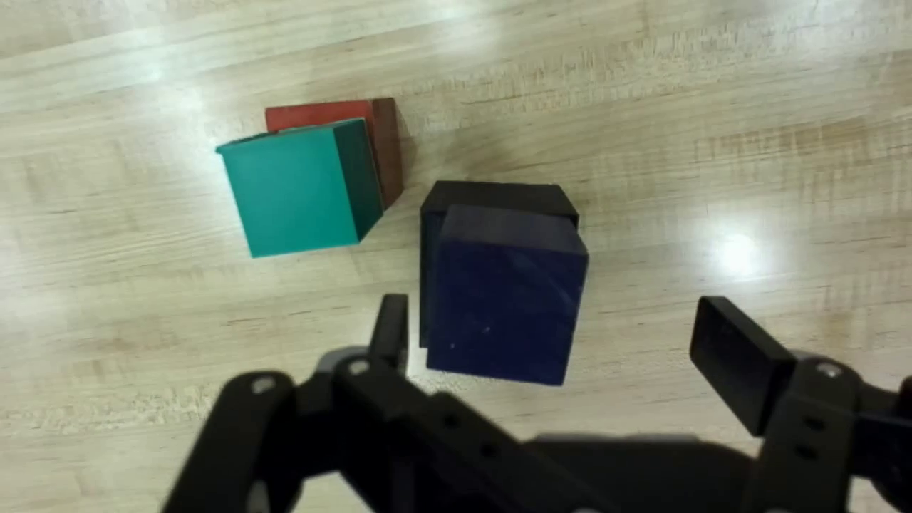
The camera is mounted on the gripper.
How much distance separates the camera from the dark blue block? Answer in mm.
173 mm.
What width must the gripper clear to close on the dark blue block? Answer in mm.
49 mm.
